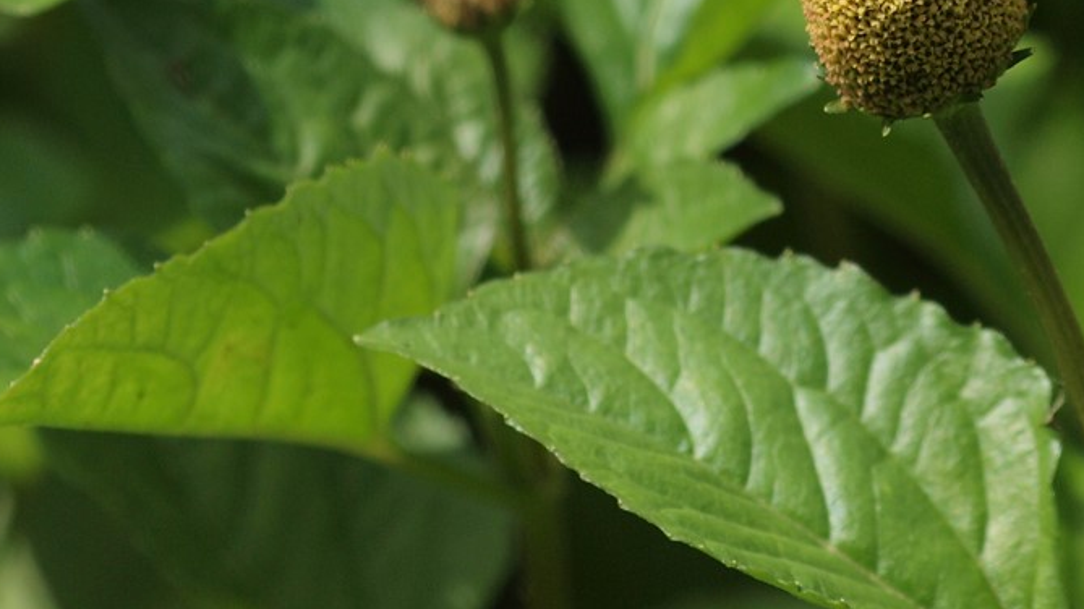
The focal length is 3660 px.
depth of the green leaf at (788, 438)
Report lengths in cm. -> About 27.3 cm.
